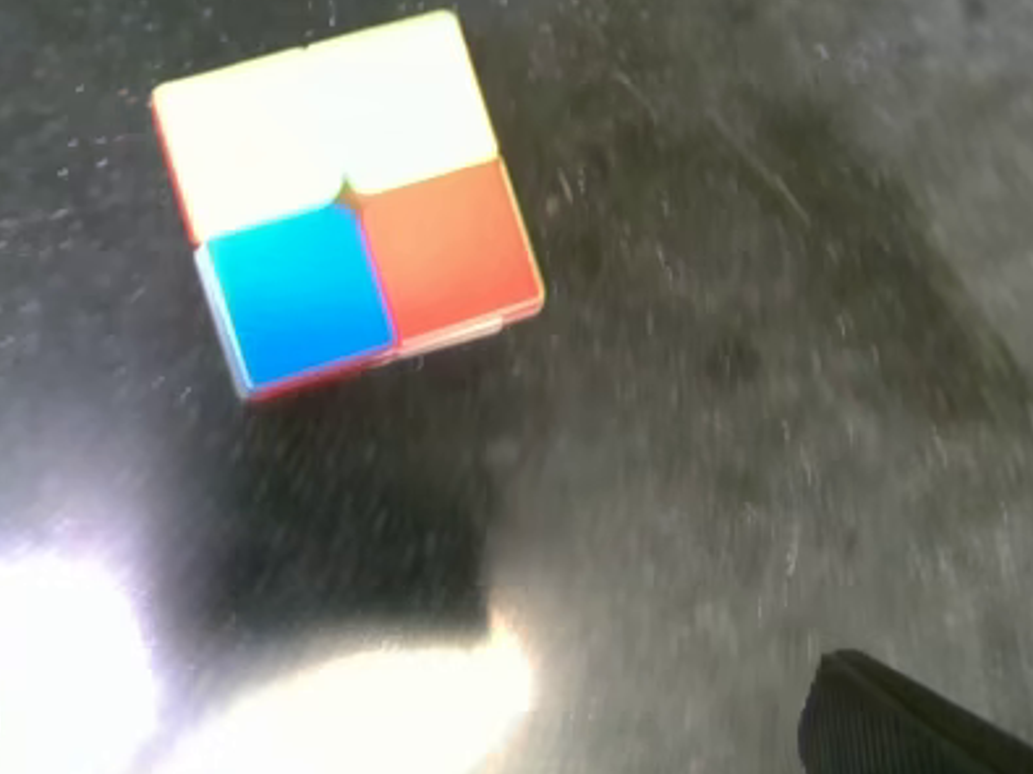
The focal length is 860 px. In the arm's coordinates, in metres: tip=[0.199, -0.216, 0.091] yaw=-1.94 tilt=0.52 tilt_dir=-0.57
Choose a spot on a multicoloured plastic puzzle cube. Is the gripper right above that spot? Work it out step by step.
Multicoloured plastic puzzle cube: pixel (364, 260)
Where the gripper would land: (357, 544)
Gap right in the image: about -0.003 m
Gap up in the image: about 0.052 m
Image right, in the arm's axes = (cos(yaw), sin(yaw)) = (cos(-1.94), sin(-1.94)) = (-0.361, -0.933)
Image up, in the arm's axes = (-sin(yaw), cos(yaw)) = (0.933, -0.361)
Move = gap right * image right + gap up * image up = -0.003 * (-0.361, -0.933) + 0.052 * (0.933, -0.361) = (0.050, -0.016) m
Goal = tip + move = (0.199, -0.216) + (0.050, -0.016) = (0.249, -0.232) m
Length of the move = sqrt(0.050^2 + (-0.016)^2) = 0.052 m
Lined up (within 0.02 m)? 0.052 >= 0.02, so no
